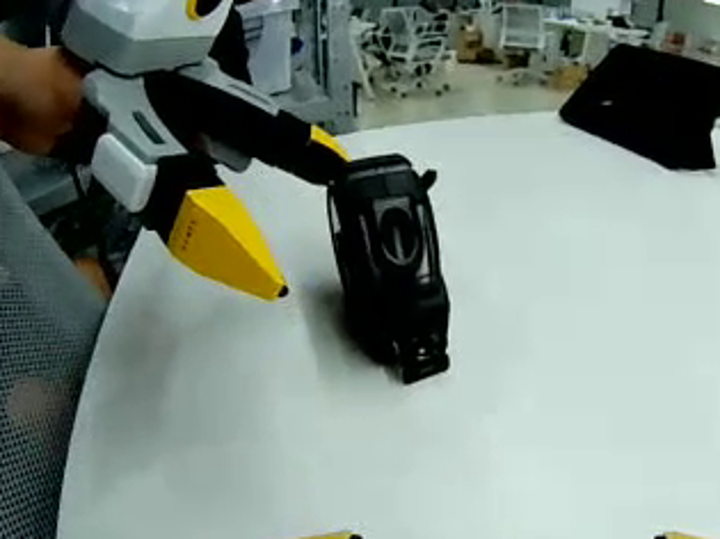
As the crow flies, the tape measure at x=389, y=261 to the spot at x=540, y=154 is 13.1 in.
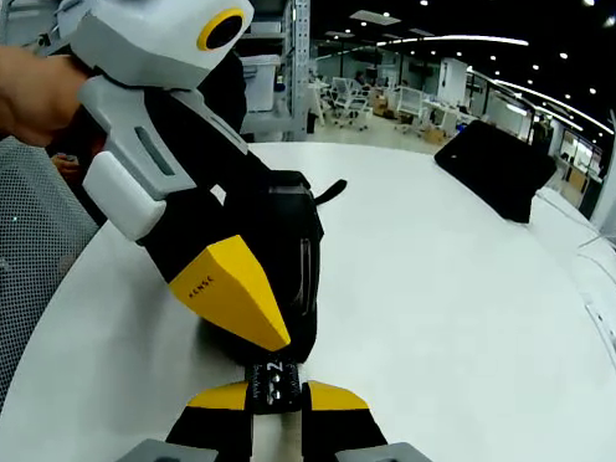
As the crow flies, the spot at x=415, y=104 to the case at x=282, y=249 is 184.1 in.
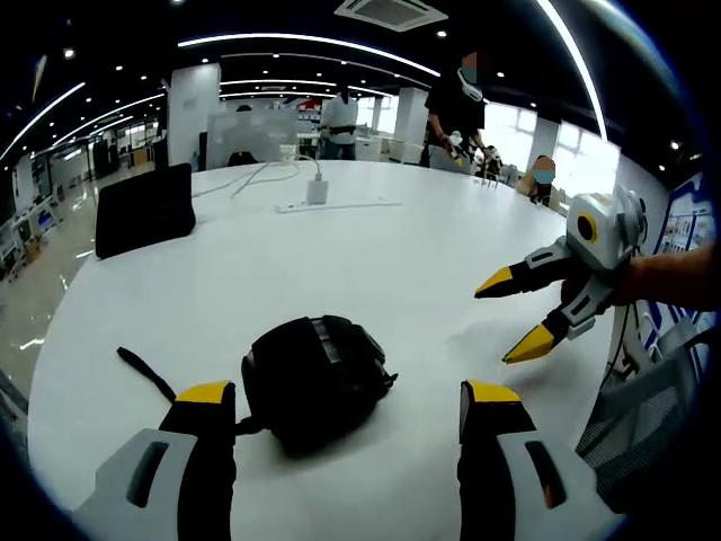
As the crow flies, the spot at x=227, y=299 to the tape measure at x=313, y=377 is 7.7 in.
